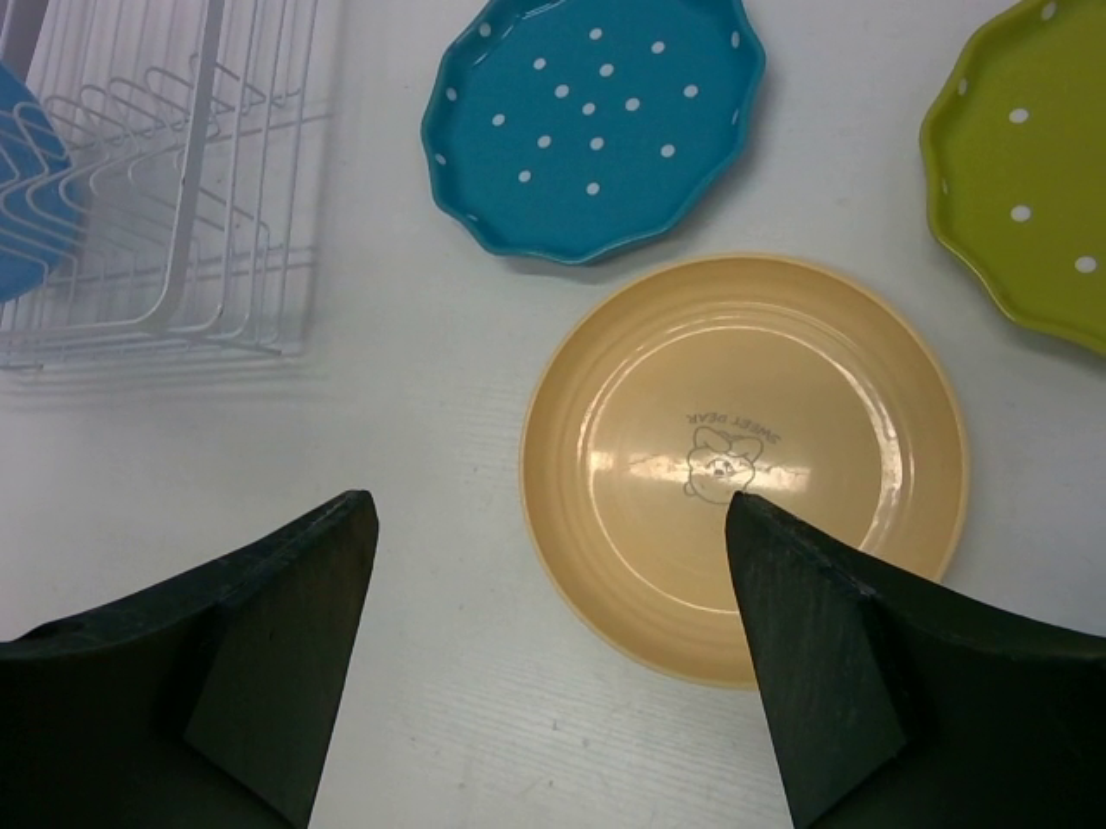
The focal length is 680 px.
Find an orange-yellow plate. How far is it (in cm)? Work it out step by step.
Location: (728, 375)
Edges: (546, 565), (927, 350)
Span in pixels = √((927 - 546)² + (565 - 350)²) = 437 px
Actual span ≈ 19.6 cm
Depth = focal length · actual span / span in pixels = 680 · 19.6 / 437 = 30.5 cm
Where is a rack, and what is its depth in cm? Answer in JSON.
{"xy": [140, 111], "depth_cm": 52.7}
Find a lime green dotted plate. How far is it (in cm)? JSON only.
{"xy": [1015, 125], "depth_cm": 30.9}
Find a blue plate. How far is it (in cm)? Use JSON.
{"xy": [581, 121], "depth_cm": 38.7}
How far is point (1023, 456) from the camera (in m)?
0.290
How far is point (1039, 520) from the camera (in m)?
0.284
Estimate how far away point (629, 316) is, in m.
0.347
